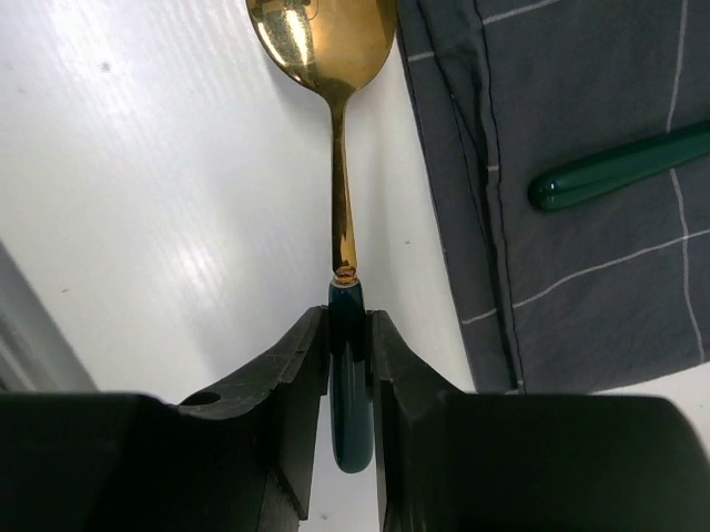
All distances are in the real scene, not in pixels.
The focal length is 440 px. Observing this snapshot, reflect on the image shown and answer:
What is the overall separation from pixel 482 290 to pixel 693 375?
119 mm

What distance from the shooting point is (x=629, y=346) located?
0.595 feet

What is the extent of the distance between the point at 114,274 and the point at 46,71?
6.8 centimetres

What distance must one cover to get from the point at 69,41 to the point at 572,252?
7.18 inches

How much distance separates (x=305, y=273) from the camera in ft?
0.536

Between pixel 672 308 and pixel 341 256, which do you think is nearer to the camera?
pixel 341 256

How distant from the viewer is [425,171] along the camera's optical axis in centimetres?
15.5

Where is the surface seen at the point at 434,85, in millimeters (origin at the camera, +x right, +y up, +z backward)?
(22, 57, -140)

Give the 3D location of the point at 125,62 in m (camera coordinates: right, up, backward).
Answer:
(-0.075, 0.063, -0.135)

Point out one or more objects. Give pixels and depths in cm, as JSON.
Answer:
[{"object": "gold spoon", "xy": [320, 33], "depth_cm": 11.6}]

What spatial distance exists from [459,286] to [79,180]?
5.50 inches

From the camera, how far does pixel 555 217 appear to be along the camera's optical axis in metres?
0.156

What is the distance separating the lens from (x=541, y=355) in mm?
178

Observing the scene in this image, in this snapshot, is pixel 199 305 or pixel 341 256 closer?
pixel 341 256

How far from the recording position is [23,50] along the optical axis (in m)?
0.131

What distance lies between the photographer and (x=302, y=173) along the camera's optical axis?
0.495 ft

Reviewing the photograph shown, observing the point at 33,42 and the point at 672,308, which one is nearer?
the point at 33,42

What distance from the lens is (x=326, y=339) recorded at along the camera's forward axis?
0.366ft
